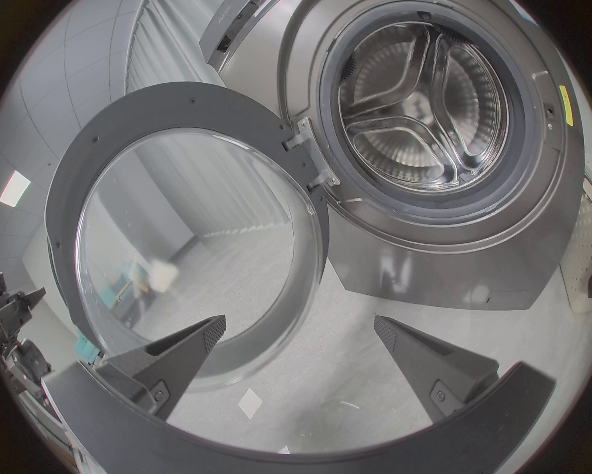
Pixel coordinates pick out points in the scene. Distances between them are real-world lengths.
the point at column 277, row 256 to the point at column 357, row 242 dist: 72.0 centimeters
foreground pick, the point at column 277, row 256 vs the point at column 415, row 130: the point at column 415, row 130
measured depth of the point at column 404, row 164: 40.3 centimeters
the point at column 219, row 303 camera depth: 91.4 centimeters
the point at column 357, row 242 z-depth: 35.0 centimeters
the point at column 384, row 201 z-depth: 25.7 centimeters
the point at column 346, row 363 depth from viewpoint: 36.3 centimeters
